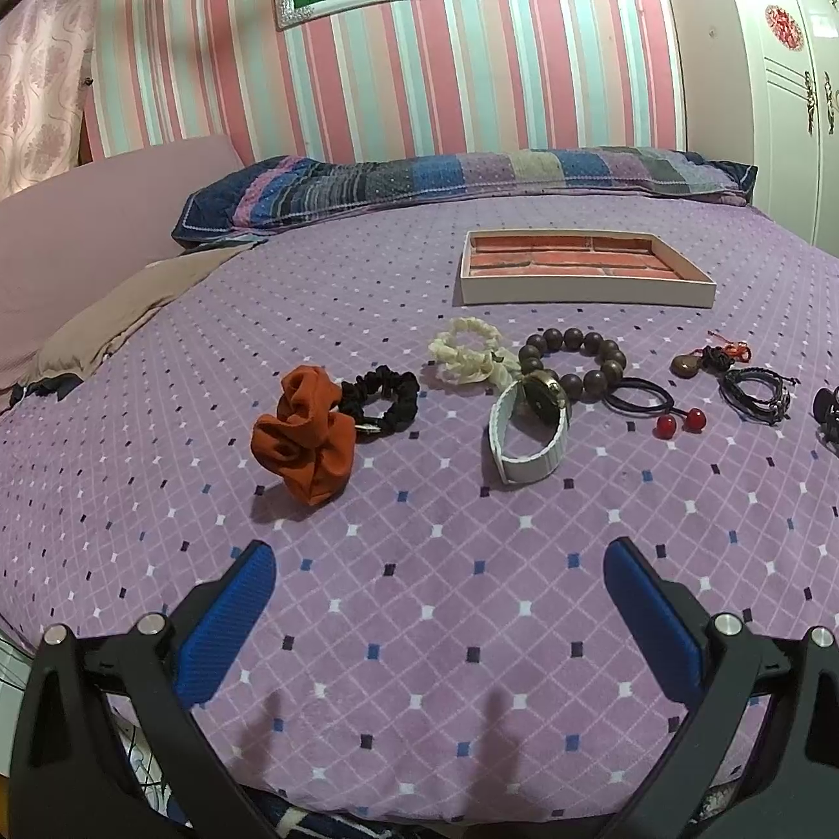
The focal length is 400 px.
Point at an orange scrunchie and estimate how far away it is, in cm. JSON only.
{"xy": [305, 444], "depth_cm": 22.5}
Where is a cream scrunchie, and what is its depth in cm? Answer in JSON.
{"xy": [459, 365], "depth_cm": 32.5}
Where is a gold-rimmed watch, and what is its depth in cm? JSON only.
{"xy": [541, 392], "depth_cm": 26.0}
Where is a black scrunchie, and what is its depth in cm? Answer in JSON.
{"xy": [377, 383], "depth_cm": 31.5}
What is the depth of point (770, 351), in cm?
31.3
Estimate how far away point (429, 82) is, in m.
1.319
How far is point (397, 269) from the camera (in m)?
0.615
